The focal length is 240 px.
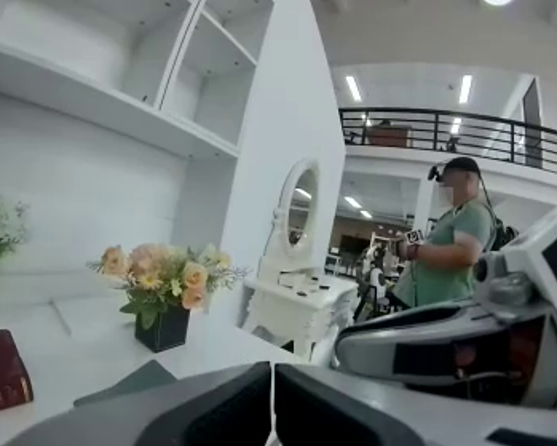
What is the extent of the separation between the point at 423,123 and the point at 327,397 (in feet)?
16.485

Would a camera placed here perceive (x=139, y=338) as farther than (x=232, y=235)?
No

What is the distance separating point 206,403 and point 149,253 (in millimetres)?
358

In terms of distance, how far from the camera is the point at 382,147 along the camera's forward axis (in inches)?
161.44

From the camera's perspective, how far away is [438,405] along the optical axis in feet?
0.167

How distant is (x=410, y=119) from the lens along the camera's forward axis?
13.405 feet

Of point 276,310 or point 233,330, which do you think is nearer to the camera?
point 233,330

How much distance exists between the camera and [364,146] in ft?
14.010

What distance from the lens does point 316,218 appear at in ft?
6.495

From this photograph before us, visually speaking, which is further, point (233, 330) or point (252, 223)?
point (252, 223)

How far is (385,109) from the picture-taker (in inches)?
168.88

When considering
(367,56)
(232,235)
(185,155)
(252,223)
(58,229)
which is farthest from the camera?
(367,56)

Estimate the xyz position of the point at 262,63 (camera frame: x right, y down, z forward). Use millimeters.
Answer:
(-51, -543, 747)

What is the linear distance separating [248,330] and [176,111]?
1.126 meters

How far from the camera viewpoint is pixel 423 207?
366.0cm

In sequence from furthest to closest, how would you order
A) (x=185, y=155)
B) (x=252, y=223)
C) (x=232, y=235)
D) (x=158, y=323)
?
(x=252, y=223)
(x=232, y=235)
(x=185, y=155)
(x=158, y=323)

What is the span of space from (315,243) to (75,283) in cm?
174.0

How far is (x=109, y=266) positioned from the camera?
1.029 feet

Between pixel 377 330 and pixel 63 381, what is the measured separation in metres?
0.470

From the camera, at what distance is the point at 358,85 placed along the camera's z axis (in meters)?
5.206

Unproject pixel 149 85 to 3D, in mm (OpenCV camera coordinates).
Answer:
(-304, -334, 499)

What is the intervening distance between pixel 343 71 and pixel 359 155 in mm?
2490

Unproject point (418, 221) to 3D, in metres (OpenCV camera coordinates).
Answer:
(2.302, -0.055, 3.666)
